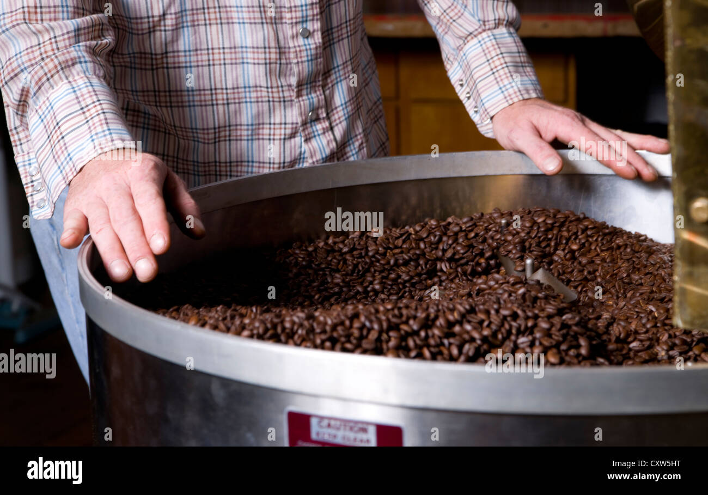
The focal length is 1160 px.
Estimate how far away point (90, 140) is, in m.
1.304
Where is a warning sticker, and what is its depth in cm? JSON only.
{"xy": [339, 432], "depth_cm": 96.4}
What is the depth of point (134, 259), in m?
1.146
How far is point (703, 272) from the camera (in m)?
0.896
